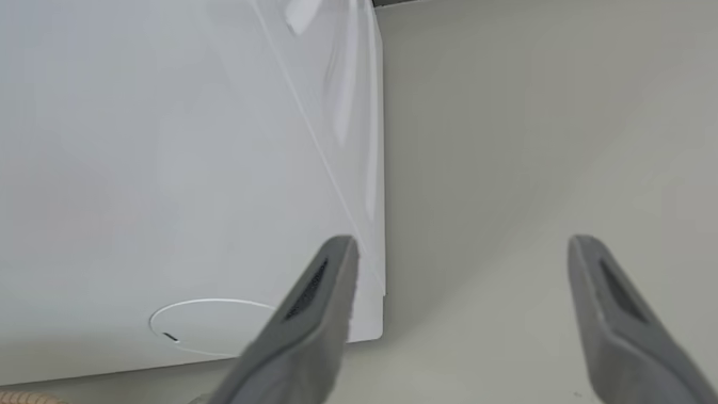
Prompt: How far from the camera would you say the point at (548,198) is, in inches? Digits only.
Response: 22

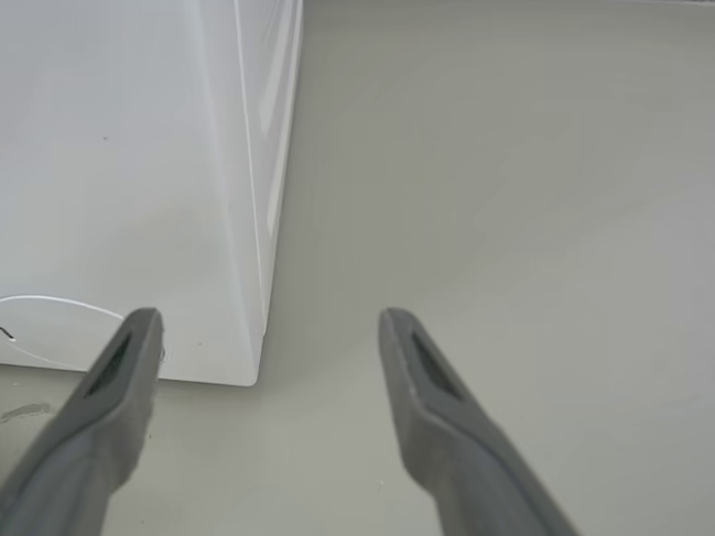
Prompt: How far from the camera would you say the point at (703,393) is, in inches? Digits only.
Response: 18

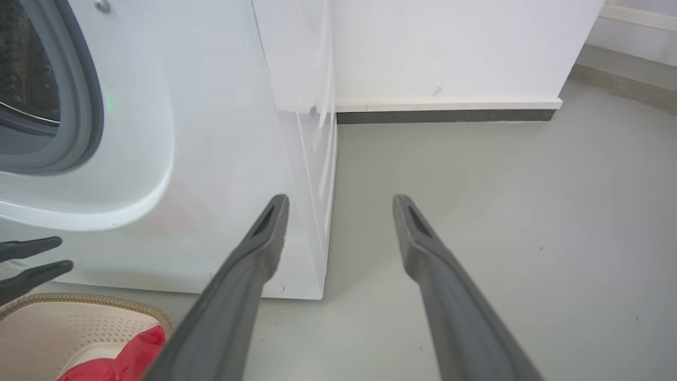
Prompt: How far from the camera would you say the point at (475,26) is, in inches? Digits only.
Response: 26

